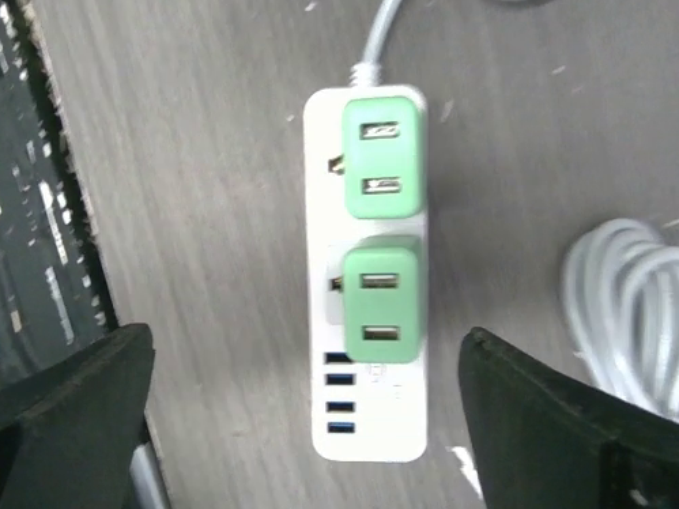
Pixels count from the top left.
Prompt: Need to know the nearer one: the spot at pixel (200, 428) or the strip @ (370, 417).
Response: The strip @ (370, 417)

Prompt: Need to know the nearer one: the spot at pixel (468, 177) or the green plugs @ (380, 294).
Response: The green plugs @ (380, 294)

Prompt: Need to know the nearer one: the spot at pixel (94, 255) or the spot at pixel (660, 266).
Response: The spot at pixel (660, 266)

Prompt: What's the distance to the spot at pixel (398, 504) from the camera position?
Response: 29 cm

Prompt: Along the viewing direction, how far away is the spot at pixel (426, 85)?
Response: 26 cm

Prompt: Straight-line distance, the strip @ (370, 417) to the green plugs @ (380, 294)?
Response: 8 cm

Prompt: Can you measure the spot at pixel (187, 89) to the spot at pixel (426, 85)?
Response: 11 cm

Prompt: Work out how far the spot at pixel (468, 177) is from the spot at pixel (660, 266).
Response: 9 cm

